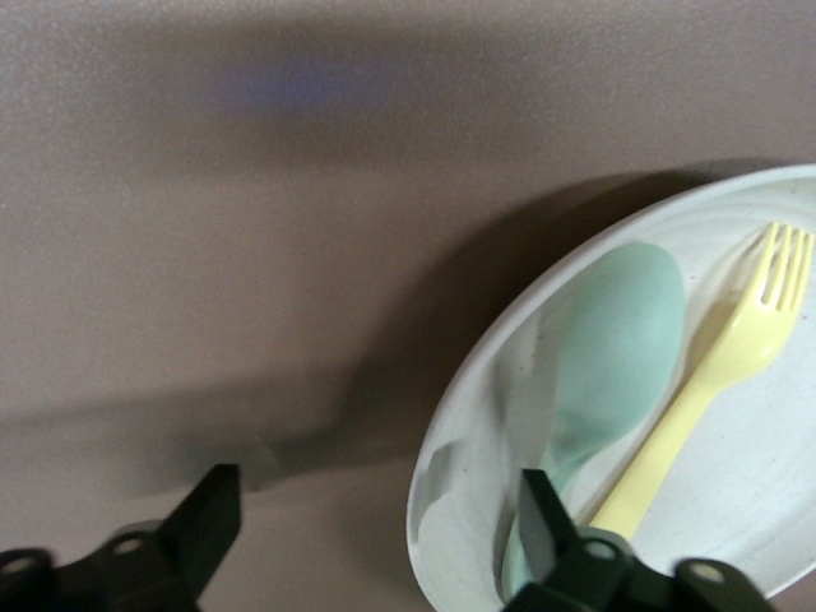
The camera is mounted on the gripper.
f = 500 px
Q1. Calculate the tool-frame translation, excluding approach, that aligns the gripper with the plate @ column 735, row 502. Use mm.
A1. right by 147 mm, then down by 23 mm

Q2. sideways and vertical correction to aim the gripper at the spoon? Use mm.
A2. right by 68 mm, then up by 53 mm

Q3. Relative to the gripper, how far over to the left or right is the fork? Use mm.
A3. right by 120 mm

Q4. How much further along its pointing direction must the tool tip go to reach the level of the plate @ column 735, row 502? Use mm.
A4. 42 mm

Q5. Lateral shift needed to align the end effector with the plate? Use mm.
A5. right by 147 mm

